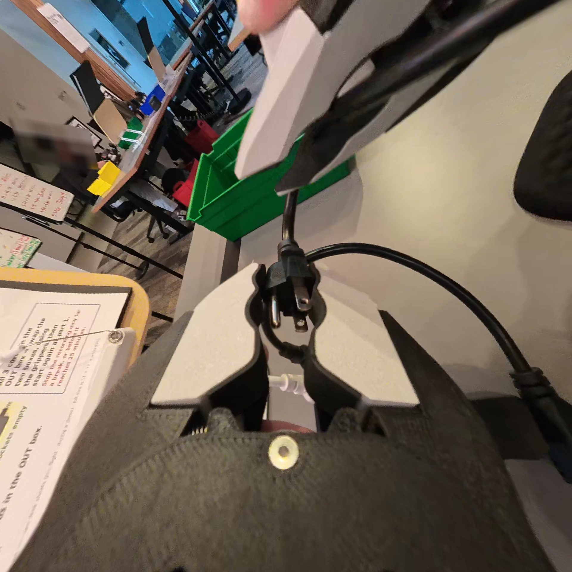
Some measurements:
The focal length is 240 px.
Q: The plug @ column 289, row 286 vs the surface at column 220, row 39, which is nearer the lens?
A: The plug @ column 289, row 286.
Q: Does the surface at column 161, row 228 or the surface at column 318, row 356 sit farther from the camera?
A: The surface at column 161, row 228.
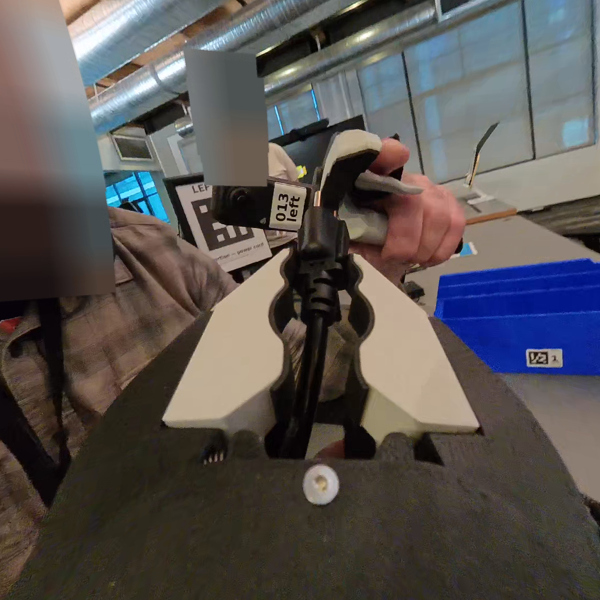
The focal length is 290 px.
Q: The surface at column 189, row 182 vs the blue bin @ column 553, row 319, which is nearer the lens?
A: The blue bin @ column 553, row 319.
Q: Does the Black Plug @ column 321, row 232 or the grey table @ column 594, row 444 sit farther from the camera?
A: The grey table.
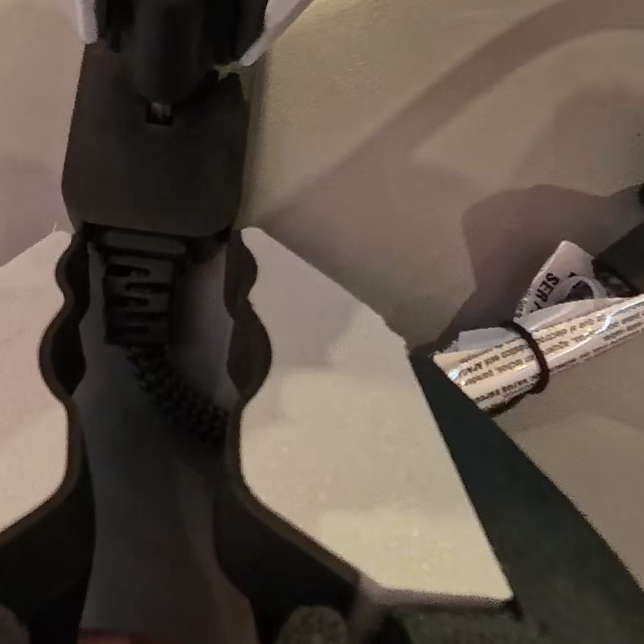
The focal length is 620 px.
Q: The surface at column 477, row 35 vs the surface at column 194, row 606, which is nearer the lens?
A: The surface at column 194, row 606.
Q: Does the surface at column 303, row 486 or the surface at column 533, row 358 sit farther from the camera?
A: The surface at column 533, row 358.
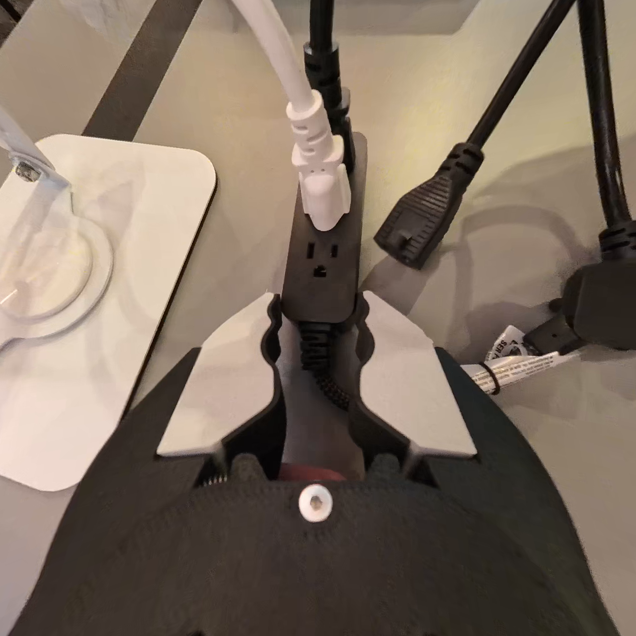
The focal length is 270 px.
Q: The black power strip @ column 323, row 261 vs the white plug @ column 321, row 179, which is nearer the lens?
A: The white plug.
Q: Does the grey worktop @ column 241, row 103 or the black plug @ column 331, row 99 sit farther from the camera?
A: The grey worktop.
